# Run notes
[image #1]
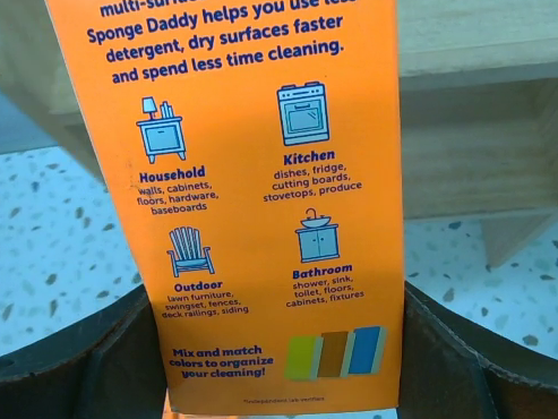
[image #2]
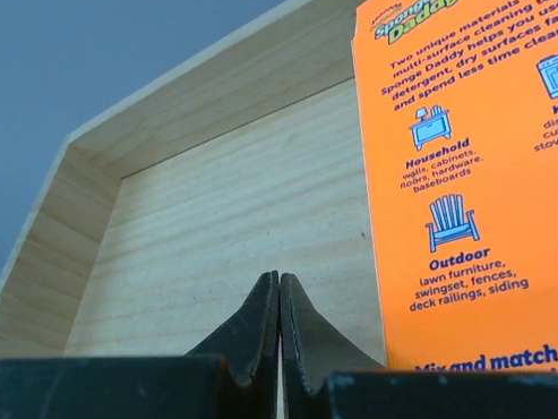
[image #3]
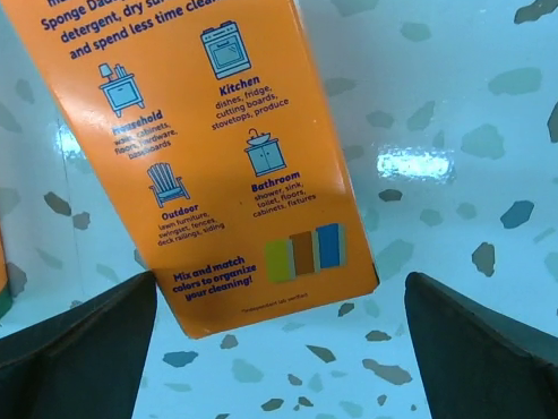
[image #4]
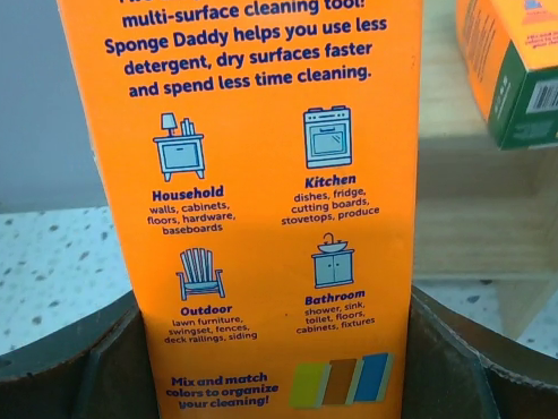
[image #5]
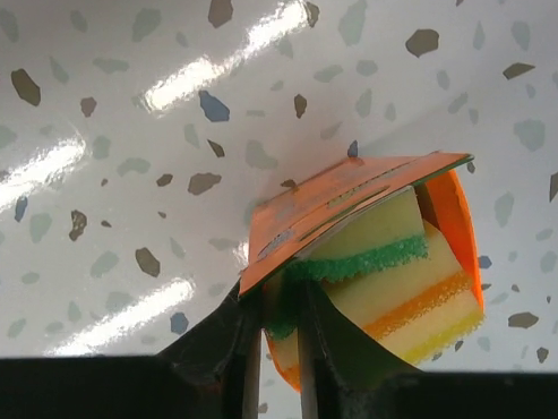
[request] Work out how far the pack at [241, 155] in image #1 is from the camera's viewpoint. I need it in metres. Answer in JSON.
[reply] {"estimate_m": 0.10}
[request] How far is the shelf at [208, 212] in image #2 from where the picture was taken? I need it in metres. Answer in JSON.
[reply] {"estimate_m": 0.27}
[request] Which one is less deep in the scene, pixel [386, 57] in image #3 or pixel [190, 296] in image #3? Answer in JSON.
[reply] {"estimate": "pixel [190, 296] in image #3"}
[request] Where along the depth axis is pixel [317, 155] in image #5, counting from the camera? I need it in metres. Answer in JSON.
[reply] {"estimate_m": 0.27}
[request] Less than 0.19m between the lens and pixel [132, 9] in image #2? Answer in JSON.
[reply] {"estimate": false}
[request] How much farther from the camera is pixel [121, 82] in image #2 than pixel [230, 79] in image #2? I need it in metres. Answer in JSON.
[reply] {"estimate_m": 0.23}
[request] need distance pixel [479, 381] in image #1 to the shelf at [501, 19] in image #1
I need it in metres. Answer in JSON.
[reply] {"estimate_m": 0.23}
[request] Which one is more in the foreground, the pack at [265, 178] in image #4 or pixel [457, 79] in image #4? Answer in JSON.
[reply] {"estimate": "pack at [265, 178] in image #4"}
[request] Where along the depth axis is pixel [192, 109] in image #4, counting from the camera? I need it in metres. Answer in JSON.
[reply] {"estimate_m": 0.08}
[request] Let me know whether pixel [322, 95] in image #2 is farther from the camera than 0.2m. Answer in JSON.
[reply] {"estimate": true}
